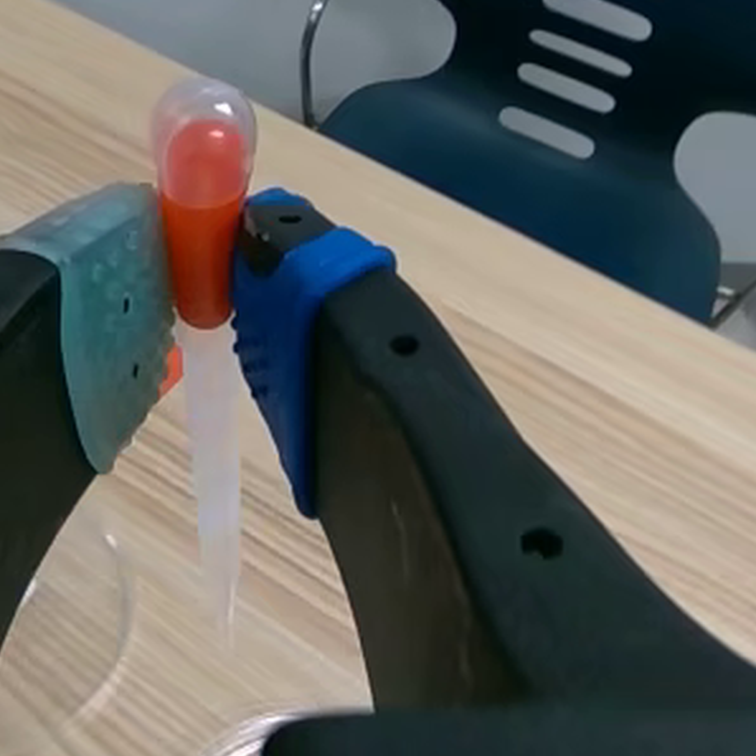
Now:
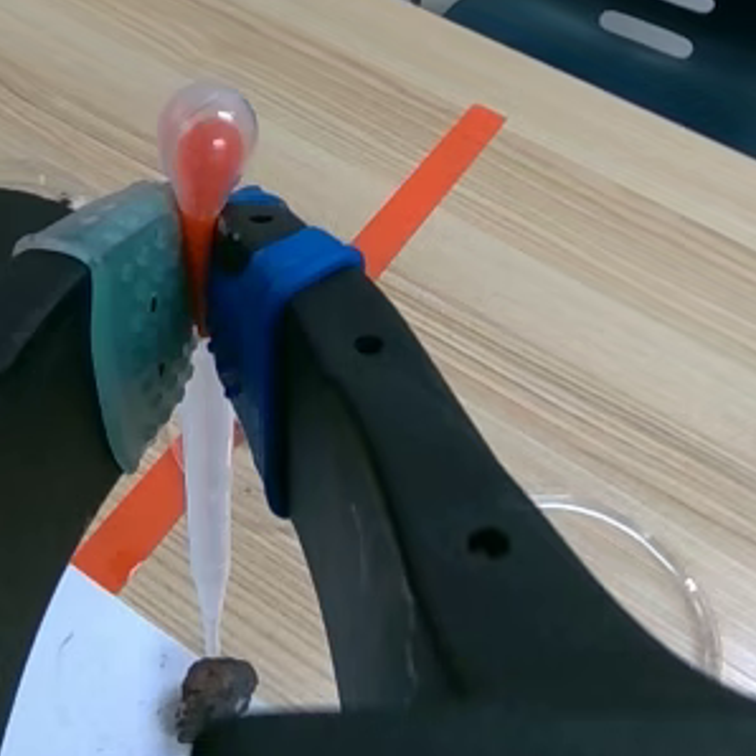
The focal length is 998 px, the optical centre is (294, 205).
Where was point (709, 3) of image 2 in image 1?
[609, 103]
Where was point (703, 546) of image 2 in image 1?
out of view
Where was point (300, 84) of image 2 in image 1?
[91, 184]
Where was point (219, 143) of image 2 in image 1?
moved
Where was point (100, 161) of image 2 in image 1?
out of view
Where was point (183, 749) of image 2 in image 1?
out of view
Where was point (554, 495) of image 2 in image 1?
hidden
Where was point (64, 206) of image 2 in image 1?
out of view
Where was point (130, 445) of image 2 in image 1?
on the gripper
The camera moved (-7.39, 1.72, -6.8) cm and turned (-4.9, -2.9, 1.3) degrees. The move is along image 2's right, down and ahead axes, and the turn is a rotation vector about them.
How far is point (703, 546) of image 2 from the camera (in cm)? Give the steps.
Same point in image 1: out of view, so can't triangulate
Estimated depth ~ 36.7 cm
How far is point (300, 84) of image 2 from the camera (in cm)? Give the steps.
Same point in image 1: (91, 184)
Lens distortion: small
Without the rotation = (91, 184) rotated by (4.9, 2.9, -1.3) degrees = (141, 103)
Shift in x = 141 - 300 = -159 px
Pixels from centre = 141 - 294 = -153 px
Depth = (focal length * move right - pixels from centre * move ahead) / shift = (998 * (-7.39) - (-153) * (-6.8)) / (-159) = (-7375.22 - 1040.4) / (-159) = -8415.62 / (-159) = 52.9 cm
